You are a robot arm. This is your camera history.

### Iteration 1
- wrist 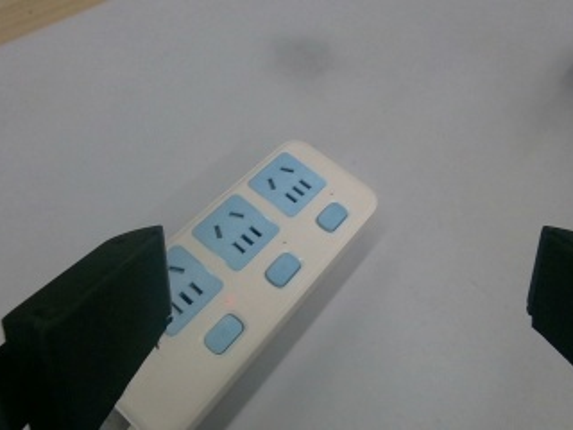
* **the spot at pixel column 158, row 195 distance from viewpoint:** 24.9 centimetres
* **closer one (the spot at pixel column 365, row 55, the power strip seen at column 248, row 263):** The power strip seen at column 248, row 263

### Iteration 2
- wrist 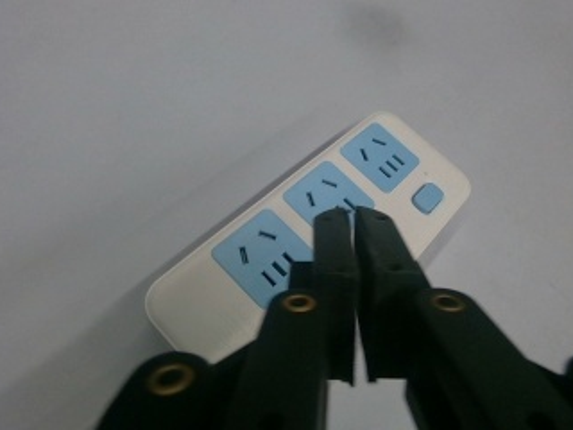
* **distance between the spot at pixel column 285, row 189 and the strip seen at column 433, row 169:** 8.5 centimetres
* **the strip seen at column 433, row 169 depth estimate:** 20.7 centimetres

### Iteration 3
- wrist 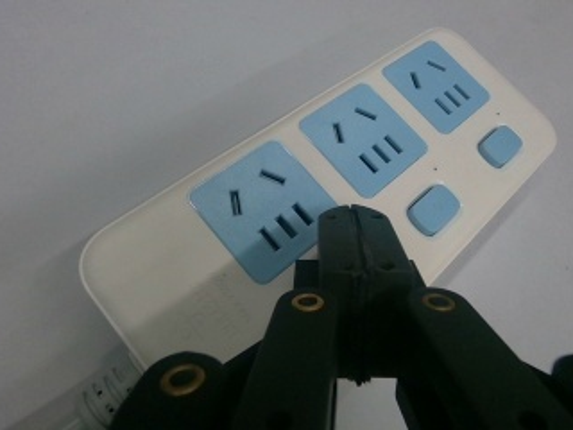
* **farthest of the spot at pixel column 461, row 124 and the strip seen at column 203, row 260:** The spot at pixel column 461, row 124
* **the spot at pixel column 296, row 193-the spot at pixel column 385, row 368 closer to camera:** The spot at pixel column 385, row 368
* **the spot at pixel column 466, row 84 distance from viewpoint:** 14.7 centimetres
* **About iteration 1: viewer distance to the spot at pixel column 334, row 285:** 22.8 centimetres

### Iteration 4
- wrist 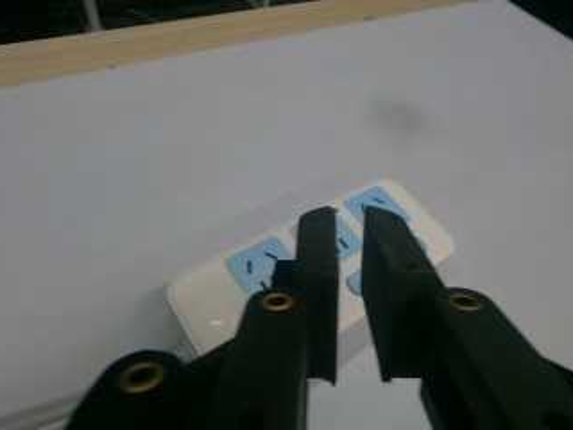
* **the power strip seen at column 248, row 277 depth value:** 20.7 centimetres
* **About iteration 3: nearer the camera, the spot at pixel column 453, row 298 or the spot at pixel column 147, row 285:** The spot at pixel column 453, row 298
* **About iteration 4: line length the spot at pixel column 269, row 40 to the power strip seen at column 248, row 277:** 29.1 centimetres
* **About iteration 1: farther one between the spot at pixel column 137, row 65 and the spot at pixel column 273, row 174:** The spot at pixel column 137, row 65
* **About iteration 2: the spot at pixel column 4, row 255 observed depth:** 17.9 centimetres
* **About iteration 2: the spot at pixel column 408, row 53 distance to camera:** 29.2 centimetres
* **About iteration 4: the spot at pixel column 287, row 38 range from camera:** 41.3 centimetres
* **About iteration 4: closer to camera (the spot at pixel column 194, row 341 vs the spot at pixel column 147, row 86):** The spot at pixel column 194, row 341
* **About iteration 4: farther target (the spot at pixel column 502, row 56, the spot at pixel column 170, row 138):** The spot at pixel column 502, row 56
